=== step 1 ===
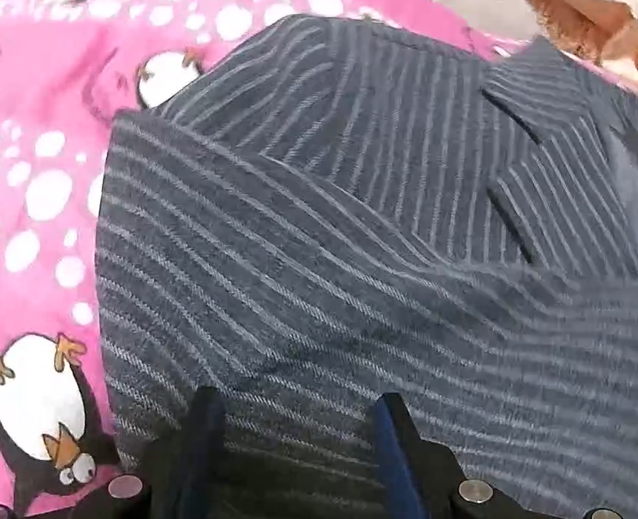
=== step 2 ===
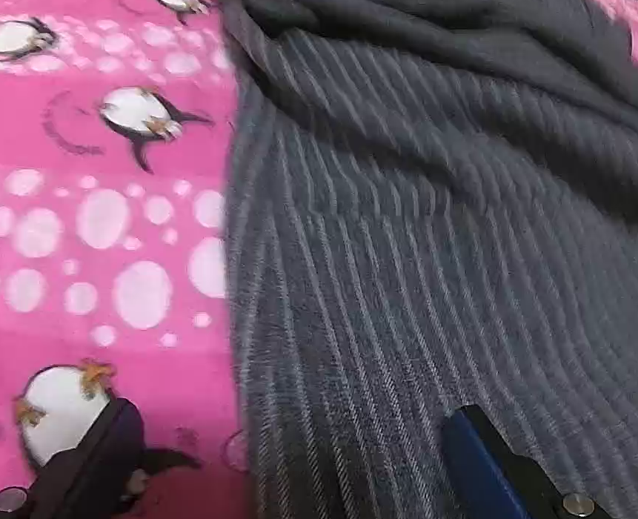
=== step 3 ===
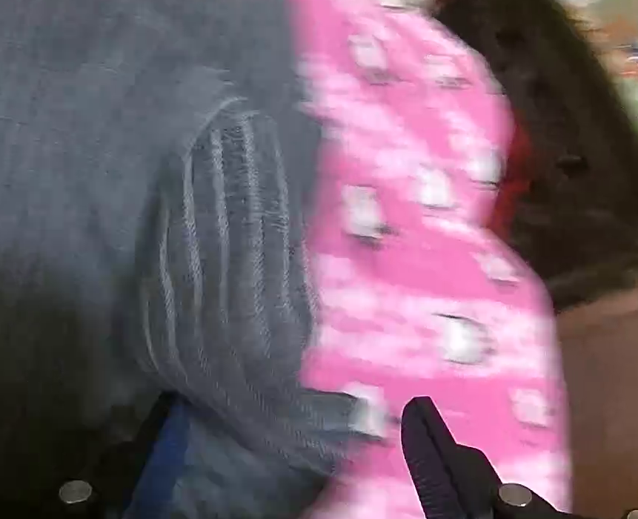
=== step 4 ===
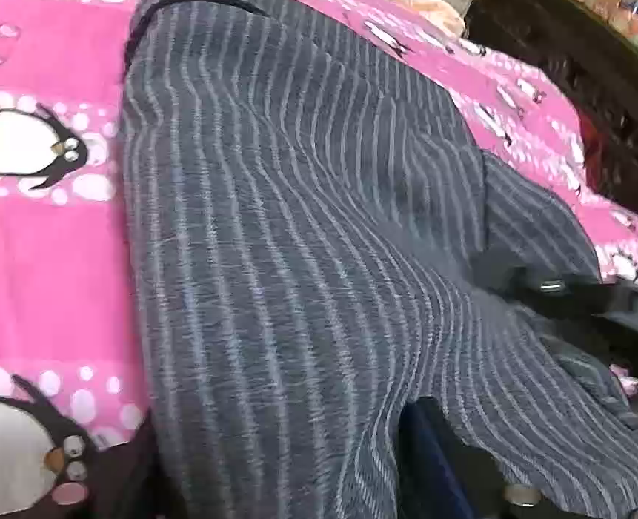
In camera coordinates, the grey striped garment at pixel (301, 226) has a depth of 14 centimeters.
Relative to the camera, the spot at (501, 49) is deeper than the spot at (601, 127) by 24 centimeters.
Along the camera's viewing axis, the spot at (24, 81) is 18 centimeters out.
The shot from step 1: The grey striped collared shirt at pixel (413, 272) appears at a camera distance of 13 centimeters.
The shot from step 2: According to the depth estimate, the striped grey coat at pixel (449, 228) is 16 centimeters from the camera.
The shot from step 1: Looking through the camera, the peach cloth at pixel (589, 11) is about 50 centimeters away.
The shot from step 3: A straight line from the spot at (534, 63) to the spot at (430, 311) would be 78 centimeters long.
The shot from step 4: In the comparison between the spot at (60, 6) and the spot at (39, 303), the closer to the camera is the spot at (39, 303).
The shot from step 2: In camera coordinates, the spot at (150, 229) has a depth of 14 centimeters.
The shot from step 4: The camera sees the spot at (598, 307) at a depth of 16 centimeters.
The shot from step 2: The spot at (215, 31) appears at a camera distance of 24 centimeters.
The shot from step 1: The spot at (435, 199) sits 16 centimeters from the camera.
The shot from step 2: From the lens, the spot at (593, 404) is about 12 centimeters away.
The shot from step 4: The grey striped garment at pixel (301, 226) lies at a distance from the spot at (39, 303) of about 9 centimeters.
